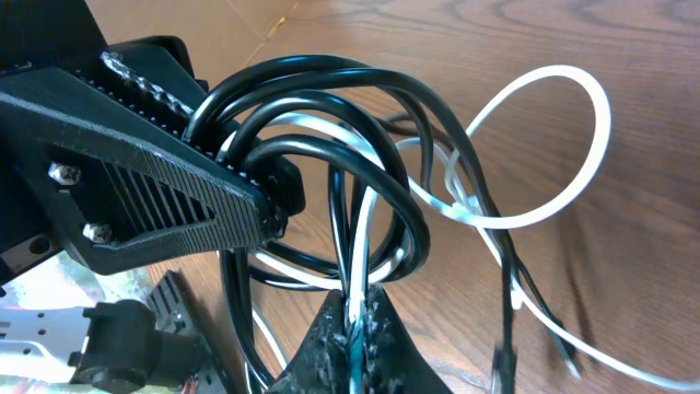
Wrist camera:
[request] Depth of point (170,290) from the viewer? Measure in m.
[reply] I'd estimate 0.590 metres.
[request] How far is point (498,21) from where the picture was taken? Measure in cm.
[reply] Roughly 49.6 centimetres.
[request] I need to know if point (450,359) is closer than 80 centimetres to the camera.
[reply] yes
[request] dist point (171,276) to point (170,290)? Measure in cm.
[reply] Around 3.3 centimetres, point to point.
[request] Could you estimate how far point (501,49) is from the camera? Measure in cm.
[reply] 46.8 centimetres from the camera.
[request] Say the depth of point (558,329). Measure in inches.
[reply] It's roughly 11.4 inches from the lens.
